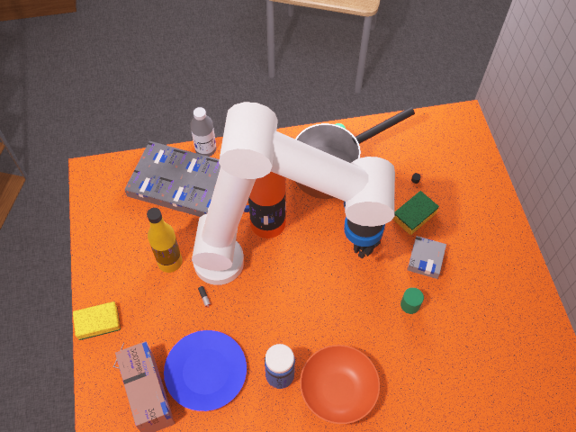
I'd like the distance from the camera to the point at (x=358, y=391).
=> 4.8 ft
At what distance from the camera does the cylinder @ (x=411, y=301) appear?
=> 5.0 ft
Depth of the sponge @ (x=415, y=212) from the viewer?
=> 5.4 ft
